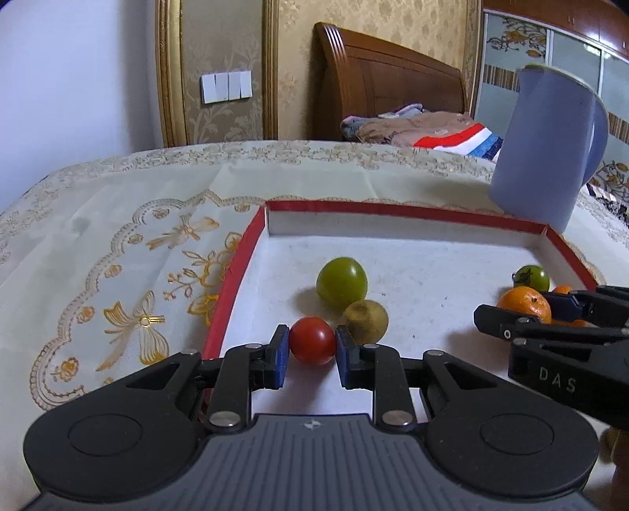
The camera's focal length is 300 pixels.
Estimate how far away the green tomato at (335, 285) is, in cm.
19.4
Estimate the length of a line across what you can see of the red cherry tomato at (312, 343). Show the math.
Physical size ≈ 2.5 cm
Edges: (312, 317), (312, 365)
Size in the image = 365 - 317 = 48 px
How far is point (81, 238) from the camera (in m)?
0.256
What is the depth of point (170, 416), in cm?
5.6
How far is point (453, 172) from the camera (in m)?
0.449
